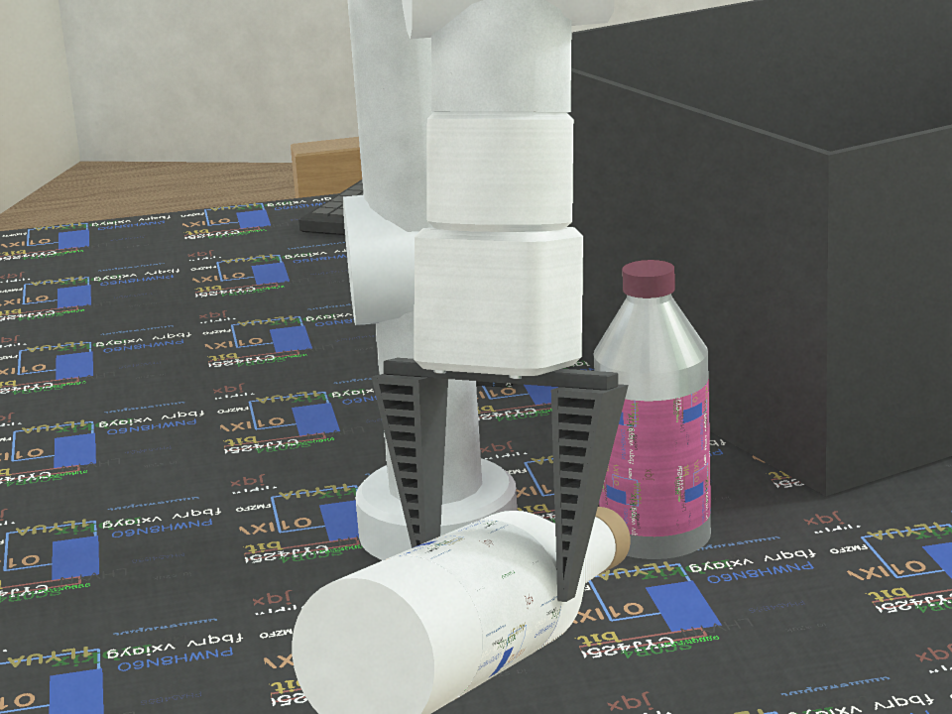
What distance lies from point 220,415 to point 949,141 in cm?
54.9

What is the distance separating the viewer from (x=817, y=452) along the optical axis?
1199 millimetres

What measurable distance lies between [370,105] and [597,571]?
325mm

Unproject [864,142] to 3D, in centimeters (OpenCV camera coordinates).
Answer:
(33.3, -18.4, 164.9)

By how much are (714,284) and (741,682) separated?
13.13 inches

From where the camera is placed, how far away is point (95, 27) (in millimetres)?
5026

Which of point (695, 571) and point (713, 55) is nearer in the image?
point (695, 571)

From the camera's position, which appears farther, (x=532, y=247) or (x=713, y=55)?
(x=713, y=55)

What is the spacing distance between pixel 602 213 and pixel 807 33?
1.084 ft

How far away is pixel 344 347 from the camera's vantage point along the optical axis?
150.1cm

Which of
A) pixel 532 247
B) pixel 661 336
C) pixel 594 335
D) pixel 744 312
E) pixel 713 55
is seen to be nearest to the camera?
pixel 532 247

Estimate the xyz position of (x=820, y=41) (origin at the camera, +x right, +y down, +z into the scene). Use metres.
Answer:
(0.286, -0.262, 1.594)

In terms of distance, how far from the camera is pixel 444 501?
1148mm

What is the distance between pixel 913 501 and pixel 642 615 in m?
0.218

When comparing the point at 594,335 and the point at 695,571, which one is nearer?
the point at 695,571

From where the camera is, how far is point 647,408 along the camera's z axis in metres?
1.106

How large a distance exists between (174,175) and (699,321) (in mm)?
3850

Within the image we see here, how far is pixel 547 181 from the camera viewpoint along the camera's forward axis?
76.5cm

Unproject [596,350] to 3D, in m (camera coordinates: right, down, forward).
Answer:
(0.071, -0.004, 1.129)

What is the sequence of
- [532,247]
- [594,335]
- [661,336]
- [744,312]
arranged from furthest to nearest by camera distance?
[594,335], [744,312], [661,336], [532,247]

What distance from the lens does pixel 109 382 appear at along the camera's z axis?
146.2 cm

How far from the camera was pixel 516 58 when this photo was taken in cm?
75.5

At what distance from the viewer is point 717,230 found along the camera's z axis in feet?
4.073
